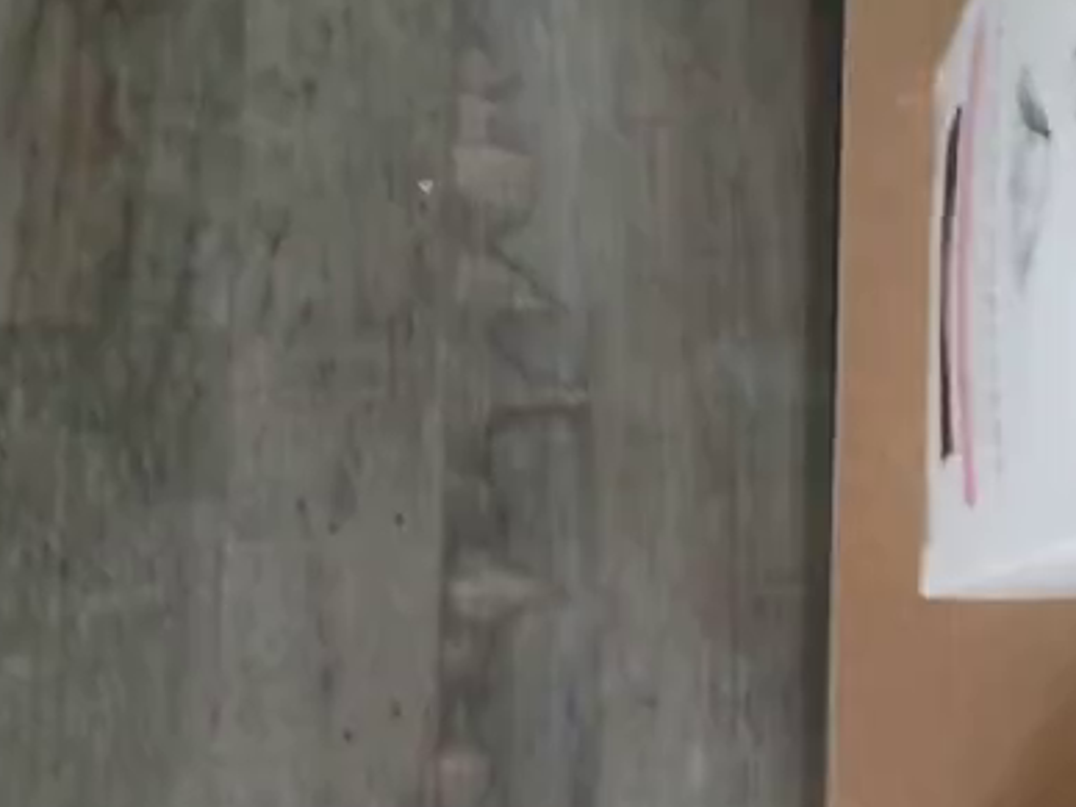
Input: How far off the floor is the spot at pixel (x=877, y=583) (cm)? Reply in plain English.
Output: Relative to the floor, the height of the spot at pixel (x=877, y=583) is 7.0 cm.
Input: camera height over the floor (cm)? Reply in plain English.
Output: The lens's height over the floor is 43.1 cm.
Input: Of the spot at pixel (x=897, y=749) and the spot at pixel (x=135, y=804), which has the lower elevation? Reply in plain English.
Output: Of the spot at pixel (x=897, y=749) and the spot at pixel (x=135, y=804), the spot at pixel (x=135, y=804) is lower.
